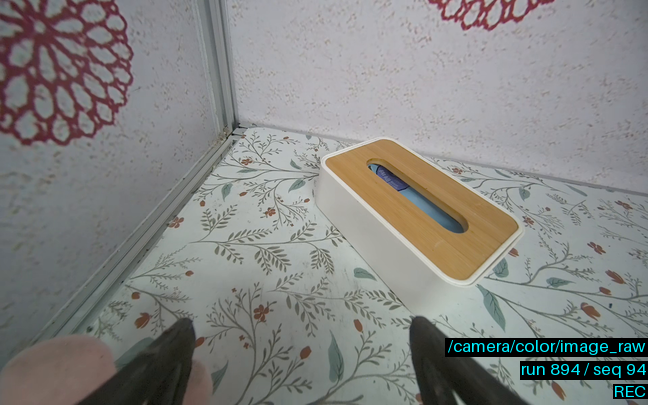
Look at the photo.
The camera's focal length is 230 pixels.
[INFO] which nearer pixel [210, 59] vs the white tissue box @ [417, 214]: white tissue box @ [417, 214]
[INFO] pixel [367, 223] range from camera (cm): 20.9
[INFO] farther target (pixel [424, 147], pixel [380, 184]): pixel [424, 147]
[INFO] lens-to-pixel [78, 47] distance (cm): 20.6
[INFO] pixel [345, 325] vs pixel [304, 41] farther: pixel [304, 41]
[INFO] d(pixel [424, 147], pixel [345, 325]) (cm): 32.6
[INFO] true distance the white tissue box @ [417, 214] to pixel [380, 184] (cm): 4.5
